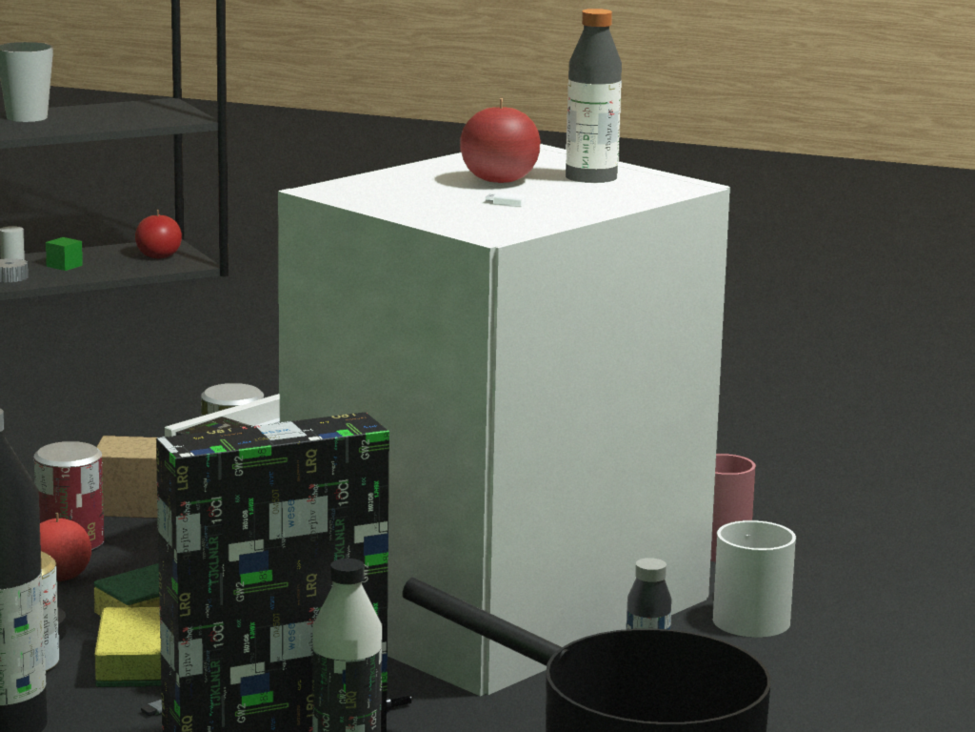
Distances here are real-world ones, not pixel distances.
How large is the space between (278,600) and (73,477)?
1.768 feet

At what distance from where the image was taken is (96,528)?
273.8cm

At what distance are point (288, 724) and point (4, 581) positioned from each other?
291 mm

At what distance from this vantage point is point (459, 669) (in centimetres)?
242.5

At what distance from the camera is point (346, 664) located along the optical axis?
2.207m

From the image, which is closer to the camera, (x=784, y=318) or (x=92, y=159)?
(x=784, y=318)

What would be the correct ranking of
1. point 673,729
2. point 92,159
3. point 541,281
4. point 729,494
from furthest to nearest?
point 92,159 > point 729,494 > point 541,281 > point 673,729

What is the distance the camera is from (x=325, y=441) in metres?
2.213

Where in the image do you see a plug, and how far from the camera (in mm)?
[507,199], 2424 mm

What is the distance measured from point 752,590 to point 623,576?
0.136m

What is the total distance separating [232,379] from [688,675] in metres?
1.198

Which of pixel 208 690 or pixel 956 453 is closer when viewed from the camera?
pixel 208 690

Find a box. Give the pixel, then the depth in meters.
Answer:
(129,477), 2.829 meters

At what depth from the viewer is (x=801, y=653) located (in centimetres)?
252.3

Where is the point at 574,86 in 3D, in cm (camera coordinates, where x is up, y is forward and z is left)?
(28.3, 250.4, -8.8)

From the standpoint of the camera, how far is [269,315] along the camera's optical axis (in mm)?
3626

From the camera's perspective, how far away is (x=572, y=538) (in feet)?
8.057

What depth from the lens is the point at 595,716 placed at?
83.49 inches

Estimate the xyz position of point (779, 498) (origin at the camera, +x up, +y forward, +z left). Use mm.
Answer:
(-158, 2945, -348)
